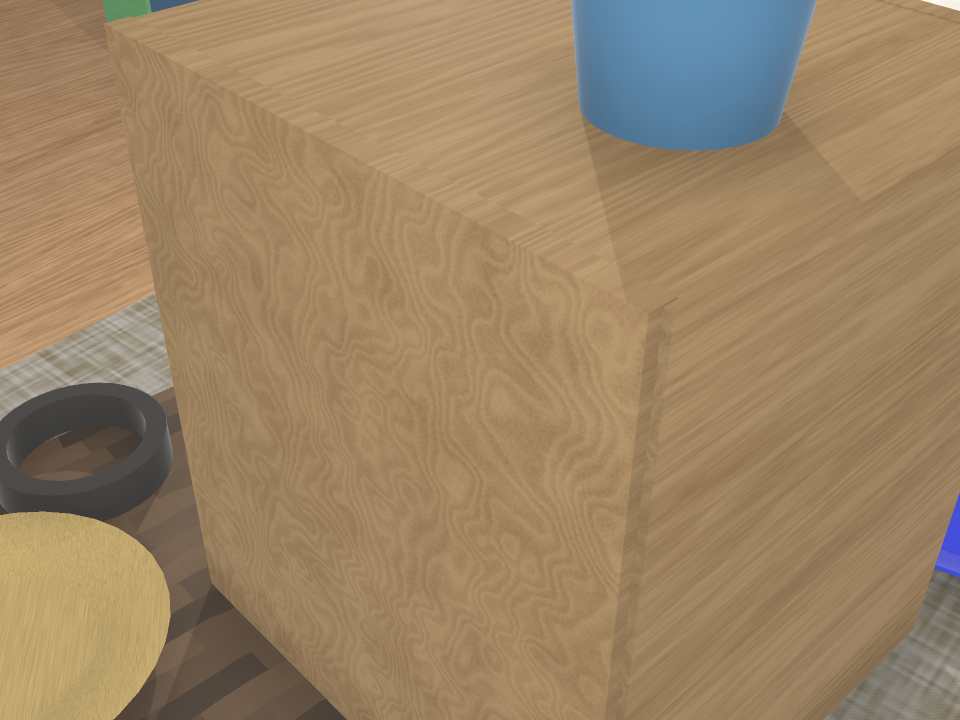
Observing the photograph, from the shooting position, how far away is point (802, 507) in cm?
38.6

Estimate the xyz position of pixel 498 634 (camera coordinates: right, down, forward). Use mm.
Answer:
(6, 92, 386)

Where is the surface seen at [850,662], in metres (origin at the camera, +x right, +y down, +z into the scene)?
(0.166, 0.136, 0.517)

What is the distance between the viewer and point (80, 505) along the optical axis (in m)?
0.620

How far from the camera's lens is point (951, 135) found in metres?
0.348

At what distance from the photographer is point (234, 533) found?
1.767ft

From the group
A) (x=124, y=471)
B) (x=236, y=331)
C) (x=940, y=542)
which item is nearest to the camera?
(x=236, y=331)

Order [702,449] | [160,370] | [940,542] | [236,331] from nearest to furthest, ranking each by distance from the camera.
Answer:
[702,449]
[236,331]
[940,542]
[160,370]

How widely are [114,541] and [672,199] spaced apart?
399mm

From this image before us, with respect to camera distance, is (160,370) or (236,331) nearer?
(236,331)

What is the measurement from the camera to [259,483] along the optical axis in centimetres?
49.0

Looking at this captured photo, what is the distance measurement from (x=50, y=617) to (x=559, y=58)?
376mm

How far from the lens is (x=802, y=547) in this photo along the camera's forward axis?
15.90 inches

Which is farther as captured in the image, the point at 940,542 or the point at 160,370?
the point at 160,370

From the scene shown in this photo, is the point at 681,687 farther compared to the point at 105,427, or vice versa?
the point at 105,427

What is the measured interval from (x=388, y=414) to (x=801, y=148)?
0.506 feet

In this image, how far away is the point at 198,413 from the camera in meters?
0.510

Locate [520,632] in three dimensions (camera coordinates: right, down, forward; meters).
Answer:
(0.013, 0.089, 0.375)

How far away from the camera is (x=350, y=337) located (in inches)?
14.92

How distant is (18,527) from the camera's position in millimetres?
609

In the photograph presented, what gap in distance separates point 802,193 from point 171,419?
0.481 m

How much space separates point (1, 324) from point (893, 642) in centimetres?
169.3

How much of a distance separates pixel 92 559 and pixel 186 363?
0.158 metres
